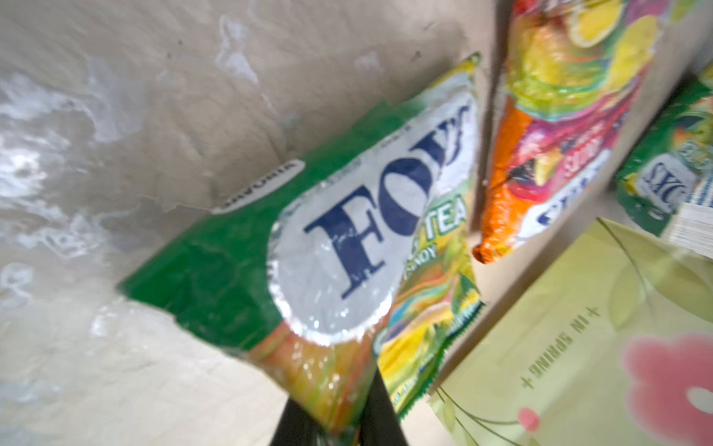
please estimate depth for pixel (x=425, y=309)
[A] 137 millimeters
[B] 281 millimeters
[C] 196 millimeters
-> [A]
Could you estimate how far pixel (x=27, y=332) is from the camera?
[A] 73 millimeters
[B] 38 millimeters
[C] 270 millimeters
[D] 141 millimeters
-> [A]
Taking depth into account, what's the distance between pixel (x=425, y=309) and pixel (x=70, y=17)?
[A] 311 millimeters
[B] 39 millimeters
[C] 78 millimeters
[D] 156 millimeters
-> [D]
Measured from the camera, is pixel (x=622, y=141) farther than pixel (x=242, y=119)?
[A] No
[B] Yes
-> [B]
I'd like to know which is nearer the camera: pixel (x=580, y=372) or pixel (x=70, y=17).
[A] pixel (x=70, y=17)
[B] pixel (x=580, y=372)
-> [A]
